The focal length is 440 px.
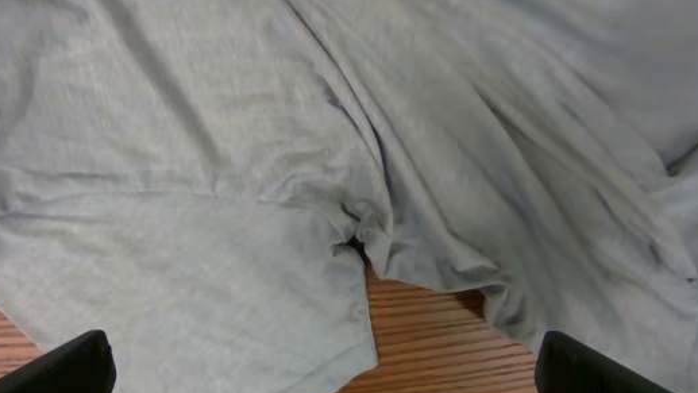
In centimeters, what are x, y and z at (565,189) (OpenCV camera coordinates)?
(14.7, -0.5, 30.4)

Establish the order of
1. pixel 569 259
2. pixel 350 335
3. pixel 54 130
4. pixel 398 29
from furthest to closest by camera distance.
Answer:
pixel 569 259, pixel 350 335, pixel 398 29, pixel 54 130

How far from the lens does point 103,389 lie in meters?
0.09

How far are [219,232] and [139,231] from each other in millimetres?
44

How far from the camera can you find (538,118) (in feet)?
0.95

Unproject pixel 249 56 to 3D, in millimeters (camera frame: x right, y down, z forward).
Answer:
(-55, -77, 238)

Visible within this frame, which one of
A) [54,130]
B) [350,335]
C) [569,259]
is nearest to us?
[54,130]

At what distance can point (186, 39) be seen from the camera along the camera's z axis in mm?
229

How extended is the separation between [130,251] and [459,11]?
9.34 inches

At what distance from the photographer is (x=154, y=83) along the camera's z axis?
0.23 meters

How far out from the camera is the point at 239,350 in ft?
0.89

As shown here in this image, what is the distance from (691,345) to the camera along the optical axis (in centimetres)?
36.6

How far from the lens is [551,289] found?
32.0 cm

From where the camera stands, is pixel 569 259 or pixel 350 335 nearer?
pixel 350 335

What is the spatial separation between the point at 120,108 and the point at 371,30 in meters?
0.14

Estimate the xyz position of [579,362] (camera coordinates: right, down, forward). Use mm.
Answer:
(42, 31, 82)

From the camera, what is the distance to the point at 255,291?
26.7cm

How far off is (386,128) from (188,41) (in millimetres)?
121

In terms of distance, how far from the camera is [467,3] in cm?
26.2

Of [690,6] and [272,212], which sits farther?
[690,6]

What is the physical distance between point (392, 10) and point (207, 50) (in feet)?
0.35

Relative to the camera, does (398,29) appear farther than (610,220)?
No

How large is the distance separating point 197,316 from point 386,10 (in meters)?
0.21
